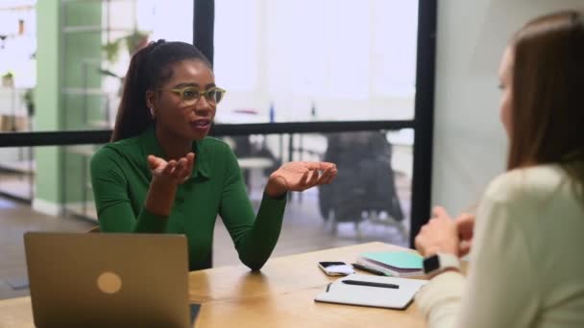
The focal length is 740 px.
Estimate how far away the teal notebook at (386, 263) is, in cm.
194.9
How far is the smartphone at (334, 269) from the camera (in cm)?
192.2
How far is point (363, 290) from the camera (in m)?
1.69
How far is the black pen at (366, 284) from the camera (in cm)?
176.6
